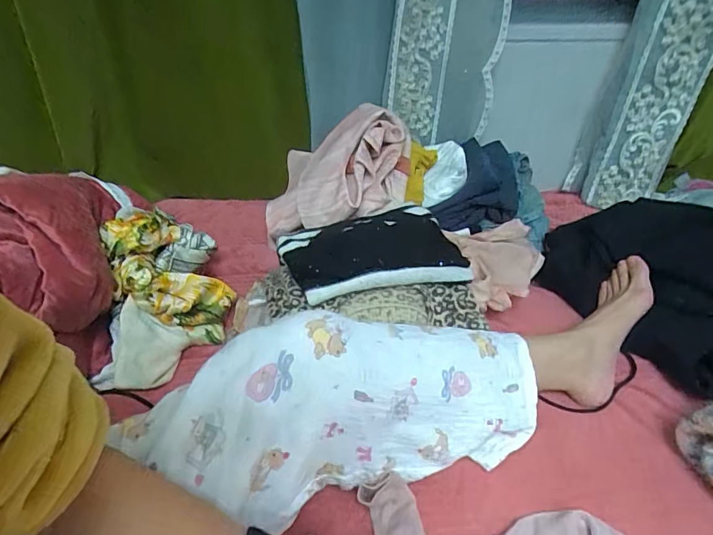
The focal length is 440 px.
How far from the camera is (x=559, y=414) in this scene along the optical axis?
574 millimetres

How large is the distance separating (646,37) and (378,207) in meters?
0.552

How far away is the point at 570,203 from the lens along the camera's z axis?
938 mm

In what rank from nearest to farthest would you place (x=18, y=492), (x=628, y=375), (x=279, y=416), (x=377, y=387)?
(x=18, y=492) < (x=279, y=416) < (x=377, y=387) < (x=628, y=375)

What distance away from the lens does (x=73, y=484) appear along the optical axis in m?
0.271

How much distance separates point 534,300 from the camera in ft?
2.304

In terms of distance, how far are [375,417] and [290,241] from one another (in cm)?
27.3

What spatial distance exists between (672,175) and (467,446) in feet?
2.488

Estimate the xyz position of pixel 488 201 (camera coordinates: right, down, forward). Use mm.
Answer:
(218, -109, 725)

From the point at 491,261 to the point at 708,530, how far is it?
15.57 inches

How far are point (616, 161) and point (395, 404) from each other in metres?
0.753

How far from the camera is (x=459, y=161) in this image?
852 mm

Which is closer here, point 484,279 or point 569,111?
point 484,279

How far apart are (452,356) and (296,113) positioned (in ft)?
2.184

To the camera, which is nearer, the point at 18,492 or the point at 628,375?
the point at 18,492

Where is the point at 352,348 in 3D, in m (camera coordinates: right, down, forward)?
(-0.004, 0.074, 0.407)

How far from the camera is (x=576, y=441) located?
21.23 inches

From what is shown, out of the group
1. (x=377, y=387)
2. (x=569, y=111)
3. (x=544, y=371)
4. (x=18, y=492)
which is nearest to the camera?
(x=18, y=492)

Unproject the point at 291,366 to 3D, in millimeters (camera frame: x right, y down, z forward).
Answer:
(-56, 86, 382)

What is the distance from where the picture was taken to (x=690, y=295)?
60.3cm

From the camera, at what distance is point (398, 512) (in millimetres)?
467

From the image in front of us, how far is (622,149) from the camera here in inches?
34.11

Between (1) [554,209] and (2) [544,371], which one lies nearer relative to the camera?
(2) [544,371]
